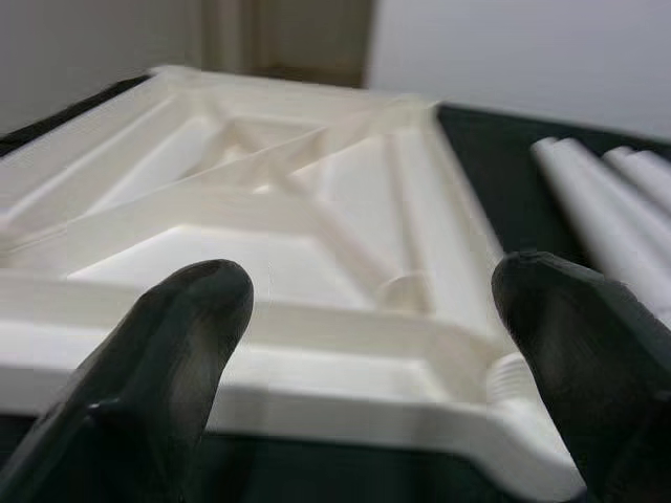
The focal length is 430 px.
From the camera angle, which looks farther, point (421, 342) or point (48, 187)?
point (48, 187)

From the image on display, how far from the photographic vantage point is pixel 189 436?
7.0 cm

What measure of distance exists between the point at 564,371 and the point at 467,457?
4.60 inches

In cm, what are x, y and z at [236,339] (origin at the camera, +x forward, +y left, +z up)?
(9.6, 2.3, -2.0)

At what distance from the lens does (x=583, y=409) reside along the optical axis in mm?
71

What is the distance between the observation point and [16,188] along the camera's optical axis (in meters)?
0.270

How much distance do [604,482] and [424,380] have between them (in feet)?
0.411

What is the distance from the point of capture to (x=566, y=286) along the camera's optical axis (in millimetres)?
76

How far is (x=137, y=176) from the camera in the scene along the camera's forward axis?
341 mm

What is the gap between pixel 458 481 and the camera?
6.52 inches

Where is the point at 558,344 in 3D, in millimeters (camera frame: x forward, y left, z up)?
(77, -40, -17)

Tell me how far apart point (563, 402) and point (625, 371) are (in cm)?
1.8

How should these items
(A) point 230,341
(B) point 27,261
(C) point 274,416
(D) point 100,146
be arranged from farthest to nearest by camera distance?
(D) point 100,146 > (B) point 27,261 > (C) point 274,416 > (A) point 230,341

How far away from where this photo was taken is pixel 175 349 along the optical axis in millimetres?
65

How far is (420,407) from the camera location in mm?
166

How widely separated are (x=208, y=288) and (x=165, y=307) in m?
0.012

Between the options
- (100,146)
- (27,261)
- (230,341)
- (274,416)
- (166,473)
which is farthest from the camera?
(100,146)

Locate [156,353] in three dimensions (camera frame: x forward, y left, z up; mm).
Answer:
(62, 27, -15)

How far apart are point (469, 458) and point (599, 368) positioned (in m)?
0.125

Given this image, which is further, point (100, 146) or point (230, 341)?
point (100, 146)

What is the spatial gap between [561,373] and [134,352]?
0.234ft

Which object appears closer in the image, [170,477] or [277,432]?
[170,477]

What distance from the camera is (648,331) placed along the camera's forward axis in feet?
0.205
